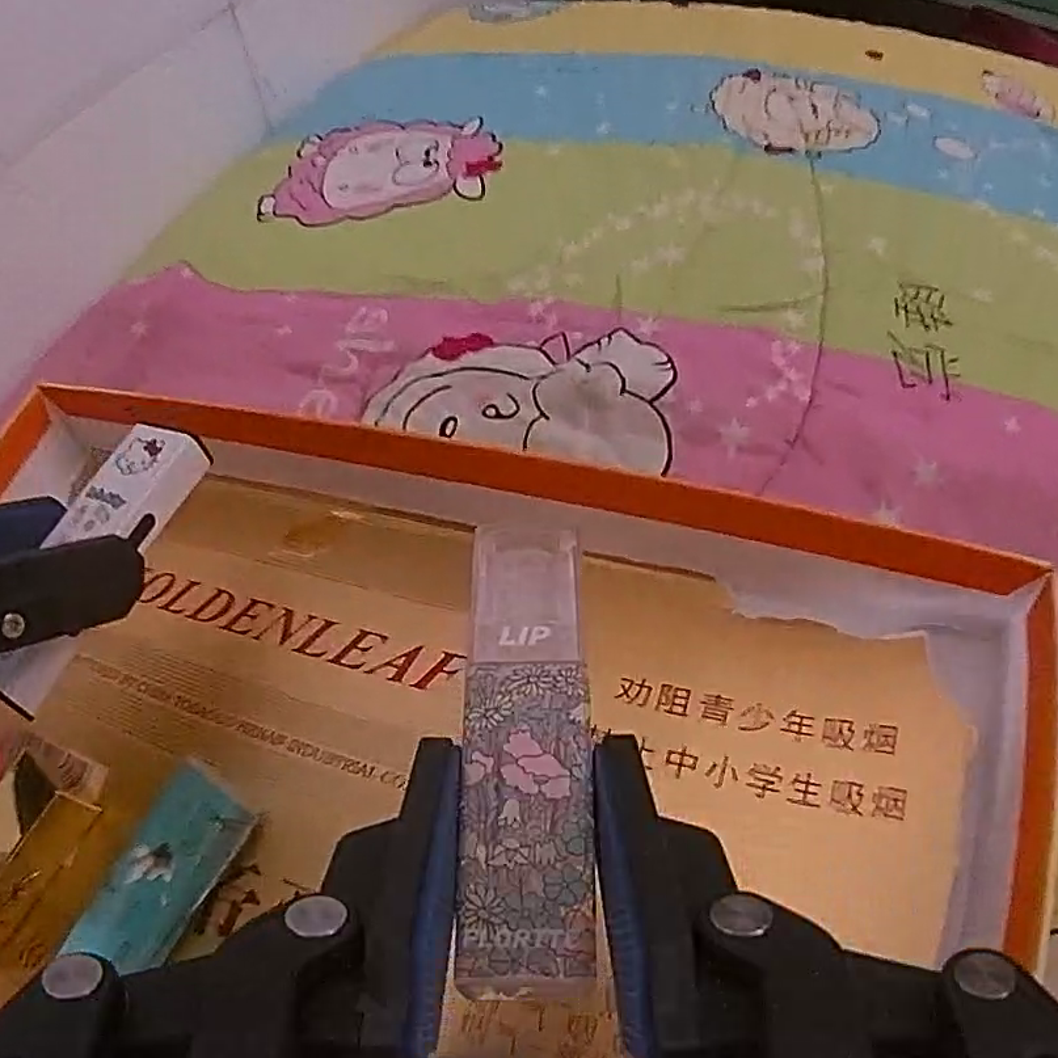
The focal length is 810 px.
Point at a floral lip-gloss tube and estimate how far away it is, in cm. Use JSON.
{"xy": [527, 750], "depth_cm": 11.8}
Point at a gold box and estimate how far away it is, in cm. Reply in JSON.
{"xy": [37, 868], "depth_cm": 15.7}
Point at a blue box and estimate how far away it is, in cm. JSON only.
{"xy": [161, 864], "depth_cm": 15.2}
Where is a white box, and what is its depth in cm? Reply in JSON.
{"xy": [127, 484], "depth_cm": 17.5}
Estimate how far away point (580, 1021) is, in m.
0.14
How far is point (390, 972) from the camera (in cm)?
7.6
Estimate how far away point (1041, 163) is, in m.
0.31
